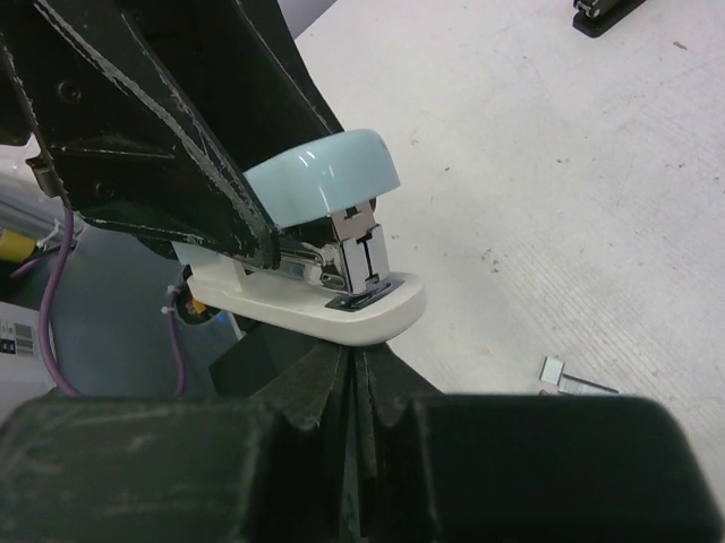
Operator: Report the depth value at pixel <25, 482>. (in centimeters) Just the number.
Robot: 3.0
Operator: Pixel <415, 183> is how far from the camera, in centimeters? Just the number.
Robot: 43.0
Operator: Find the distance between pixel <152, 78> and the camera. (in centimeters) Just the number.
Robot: 10.8
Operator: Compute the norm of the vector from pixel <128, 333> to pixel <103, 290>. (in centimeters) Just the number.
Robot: 10.0
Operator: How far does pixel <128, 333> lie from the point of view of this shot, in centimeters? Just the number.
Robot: 54.8
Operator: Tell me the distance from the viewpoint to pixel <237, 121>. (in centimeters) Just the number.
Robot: 15.6
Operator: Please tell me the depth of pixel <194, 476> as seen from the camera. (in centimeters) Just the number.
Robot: 3.0
